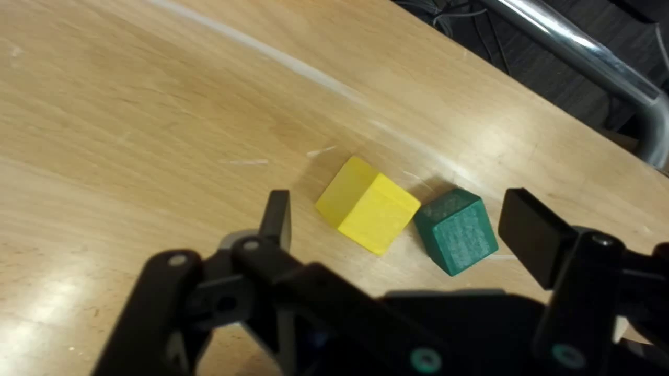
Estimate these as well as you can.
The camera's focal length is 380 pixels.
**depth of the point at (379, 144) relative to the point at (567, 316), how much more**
Around 6.4 inches.

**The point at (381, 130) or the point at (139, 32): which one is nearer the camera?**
The point at (139, 32).

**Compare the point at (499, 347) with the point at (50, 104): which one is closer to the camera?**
The point at (499, 347).

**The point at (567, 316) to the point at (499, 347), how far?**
Around 0.6 inches.

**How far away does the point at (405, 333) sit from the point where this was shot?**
Around 2.8 inches.

